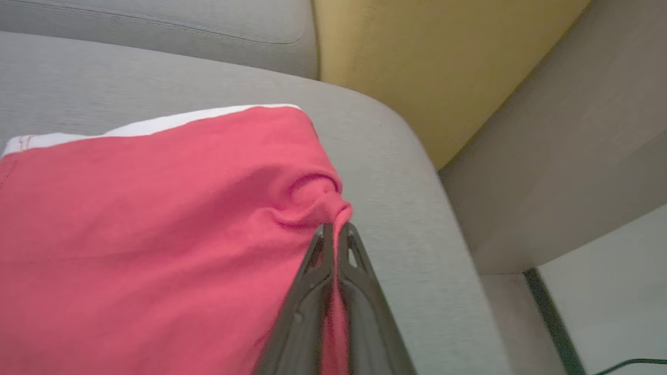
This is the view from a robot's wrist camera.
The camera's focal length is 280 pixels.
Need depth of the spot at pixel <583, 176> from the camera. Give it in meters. 0.389m
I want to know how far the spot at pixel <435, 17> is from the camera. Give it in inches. 14.7in
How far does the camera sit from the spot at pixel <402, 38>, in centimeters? 39.3cm
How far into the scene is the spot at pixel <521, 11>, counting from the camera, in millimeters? 380mm
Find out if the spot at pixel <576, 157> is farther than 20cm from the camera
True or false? True
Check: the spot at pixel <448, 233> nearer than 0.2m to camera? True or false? False
